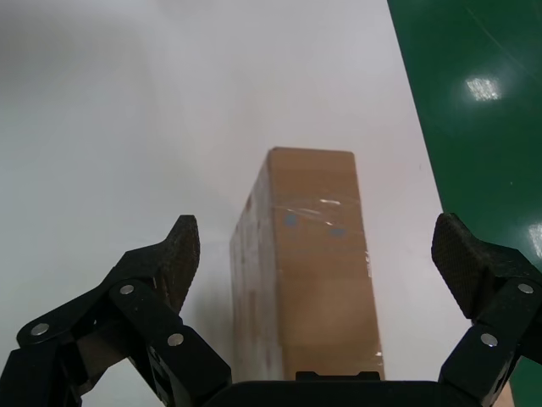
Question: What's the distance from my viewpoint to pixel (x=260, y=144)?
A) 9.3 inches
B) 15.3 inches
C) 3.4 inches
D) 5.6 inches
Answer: B) 15.3 inches

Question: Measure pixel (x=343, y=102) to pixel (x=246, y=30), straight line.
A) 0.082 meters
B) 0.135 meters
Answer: B) 0.135 meters

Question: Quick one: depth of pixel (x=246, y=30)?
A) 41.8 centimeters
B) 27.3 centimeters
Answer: A) 41.8 centimeters

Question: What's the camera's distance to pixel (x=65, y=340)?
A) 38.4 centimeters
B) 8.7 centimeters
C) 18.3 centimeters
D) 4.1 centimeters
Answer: B) 8.7 centimeters

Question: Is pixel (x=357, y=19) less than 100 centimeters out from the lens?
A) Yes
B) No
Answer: A) Yes

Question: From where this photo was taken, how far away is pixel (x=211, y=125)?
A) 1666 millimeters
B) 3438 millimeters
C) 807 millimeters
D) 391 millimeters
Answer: D) 391 millimeters

